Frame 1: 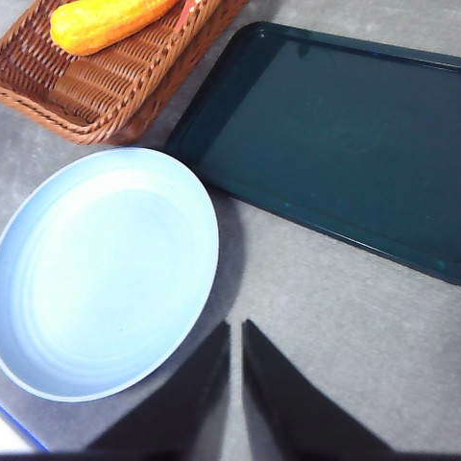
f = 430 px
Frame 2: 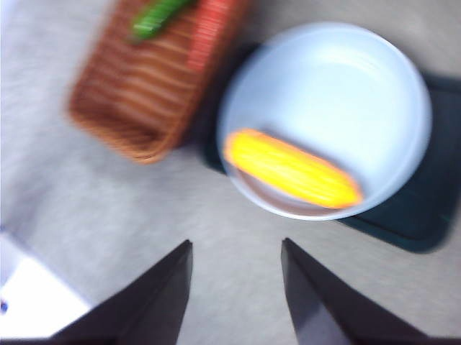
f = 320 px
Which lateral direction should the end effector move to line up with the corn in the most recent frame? right
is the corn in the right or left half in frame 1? left
